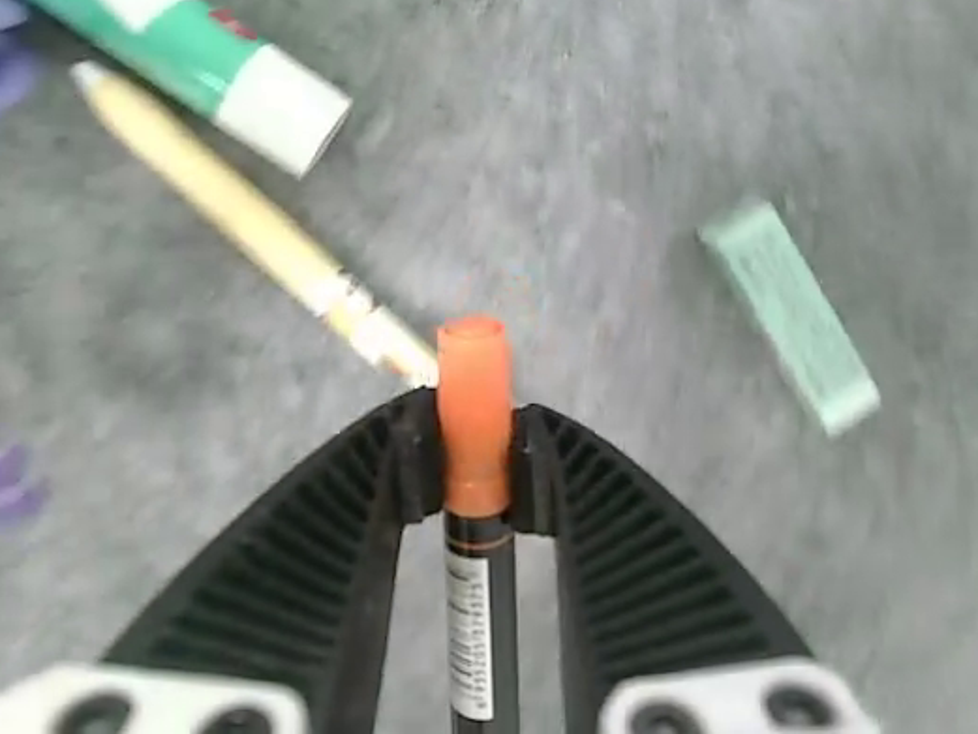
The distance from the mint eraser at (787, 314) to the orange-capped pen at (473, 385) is 12 centimetres.
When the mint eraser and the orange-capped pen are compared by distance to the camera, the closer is the orange-capped pen.
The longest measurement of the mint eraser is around 7 centimetres.
